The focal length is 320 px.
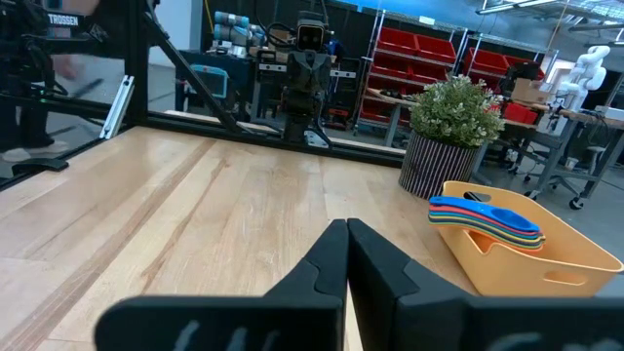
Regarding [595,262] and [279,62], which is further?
[279,62]

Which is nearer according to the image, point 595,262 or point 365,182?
point 595,262

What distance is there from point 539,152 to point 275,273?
4.123 meters

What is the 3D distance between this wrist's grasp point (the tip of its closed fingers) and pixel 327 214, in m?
0.385

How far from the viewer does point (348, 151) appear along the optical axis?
767 mm

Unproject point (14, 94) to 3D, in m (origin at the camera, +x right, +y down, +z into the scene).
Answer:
(-0.647, -0.182, 0.675)

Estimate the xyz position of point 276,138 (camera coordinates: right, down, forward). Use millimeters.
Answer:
(-86, -93, 744)

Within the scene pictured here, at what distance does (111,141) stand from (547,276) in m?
0.709

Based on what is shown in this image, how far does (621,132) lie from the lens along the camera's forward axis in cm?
320.0

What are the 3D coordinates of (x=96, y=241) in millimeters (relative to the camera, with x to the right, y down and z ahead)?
(-236, 69, 339)

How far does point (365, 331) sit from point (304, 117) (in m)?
0.677

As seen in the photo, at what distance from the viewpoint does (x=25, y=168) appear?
44.7 cm

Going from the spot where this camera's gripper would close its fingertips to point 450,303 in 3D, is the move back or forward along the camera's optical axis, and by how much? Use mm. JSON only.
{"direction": "back", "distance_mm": 71}

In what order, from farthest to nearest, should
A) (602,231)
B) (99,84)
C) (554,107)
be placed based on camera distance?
(554,107) > (602,231) > (99,84)

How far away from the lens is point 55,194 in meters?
0.405

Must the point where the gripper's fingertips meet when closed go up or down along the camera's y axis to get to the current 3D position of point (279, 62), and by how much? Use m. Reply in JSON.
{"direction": "up", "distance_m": 0.224}

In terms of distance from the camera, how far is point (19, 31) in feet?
2.040

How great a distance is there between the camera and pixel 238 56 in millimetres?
2638

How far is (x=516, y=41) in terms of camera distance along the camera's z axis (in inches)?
166.00

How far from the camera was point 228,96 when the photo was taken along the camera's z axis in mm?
2726

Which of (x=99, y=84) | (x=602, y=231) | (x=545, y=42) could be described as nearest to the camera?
(x=99, y=84)

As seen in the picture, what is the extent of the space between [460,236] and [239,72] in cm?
255.8

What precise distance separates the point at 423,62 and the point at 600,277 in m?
4.245

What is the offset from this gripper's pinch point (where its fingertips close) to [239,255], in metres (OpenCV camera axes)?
(-0.095, 0.071, 0.253)

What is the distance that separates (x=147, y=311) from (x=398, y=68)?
14.792 ft

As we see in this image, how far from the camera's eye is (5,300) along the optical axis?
10.05 inches

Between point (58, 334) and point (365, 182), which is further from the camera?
point (365, 182)
